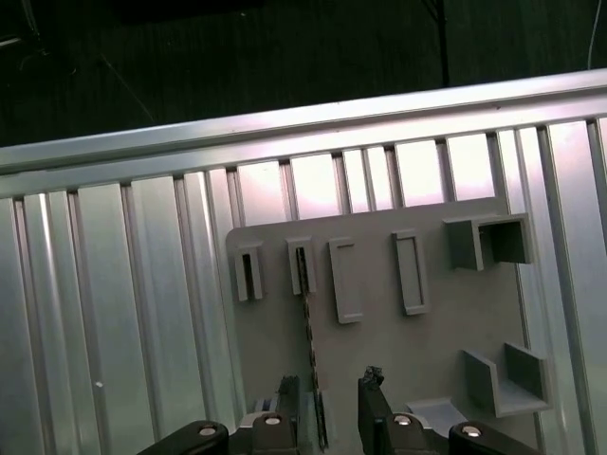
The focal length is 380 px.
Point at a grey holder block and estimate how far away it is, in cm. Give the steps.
Position in the image: (515, 392)
Edges: (467, 385), (547, 373)
Size in pixels = sqrt((547 - 467)^2 + (385 - 373)^2) = 81 px
Physical size ≈ 5.2 cm
Depth = focal length * physical size / size in pixels = 380 * 5.2 / 81 = 24.4 cm
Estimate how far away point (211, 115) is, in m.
1.083
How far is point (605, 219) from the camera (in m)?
0.284
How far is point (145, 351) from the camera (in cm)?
27.2
